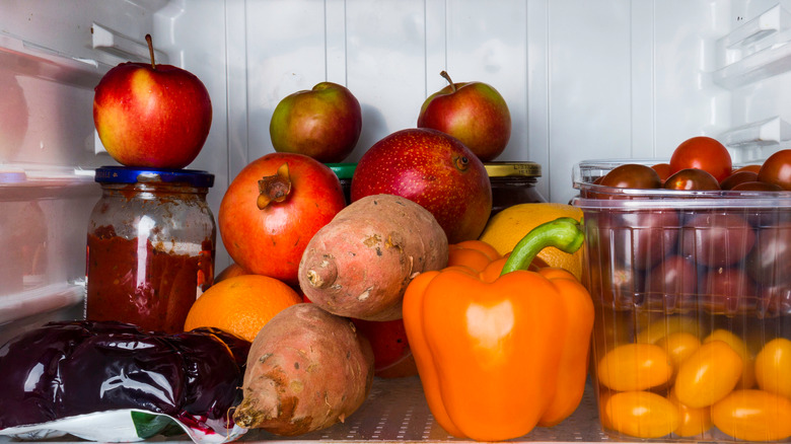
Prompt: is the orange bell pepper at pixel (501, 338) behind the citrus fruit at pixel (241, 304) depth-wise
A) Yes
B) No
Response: B

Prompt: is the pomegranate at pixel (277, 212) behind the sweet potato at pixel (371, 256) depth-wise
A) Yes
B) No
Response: A

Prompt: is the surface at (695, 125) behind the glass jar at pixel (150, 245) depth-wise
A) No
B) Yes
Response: B

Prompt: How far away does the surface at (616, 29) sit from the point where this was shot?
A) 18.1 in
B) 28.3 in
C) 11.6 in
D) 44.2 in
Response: B

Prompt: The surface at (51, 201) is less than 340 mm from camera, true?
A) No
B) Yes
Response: A

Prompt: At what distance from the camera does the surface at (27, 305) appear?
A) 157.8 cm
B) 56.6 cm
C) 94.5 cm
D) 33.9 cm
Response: B

